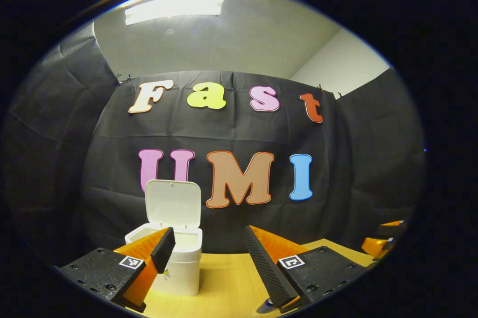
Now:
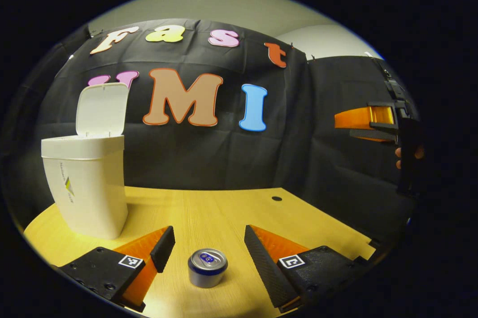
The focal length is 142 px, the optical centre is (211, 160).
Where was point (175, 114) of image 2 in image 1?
[234, 197]
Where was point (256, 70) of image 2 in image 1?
[299, 135]
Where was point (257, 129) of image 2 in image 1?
[305, 197]
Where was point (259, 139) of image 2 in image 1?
[306, 205]
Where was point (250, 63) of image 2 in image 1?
[294, 129]
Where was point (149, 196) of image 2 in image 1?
[214, 261]
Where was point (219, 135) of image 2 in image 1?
[272, 209]
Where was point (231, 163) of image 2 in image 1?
[283, 229]
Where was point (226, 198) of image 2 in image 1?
hidden
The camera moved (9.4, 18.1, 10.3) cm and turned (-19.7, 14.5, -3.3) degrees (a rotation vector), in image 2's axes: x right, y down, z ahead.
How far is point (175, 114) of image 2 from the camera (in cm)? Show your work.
Same point in image 1: (234, 197)
Lens distortion: too large to triangulate
Estimated depth ~ 56.5 cm
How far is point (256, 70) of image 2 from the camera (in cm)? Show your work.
Same point in image 1: (299, 135)
Lens distortion: too large to triangulate
Estimated depth ~ 57.9 cm
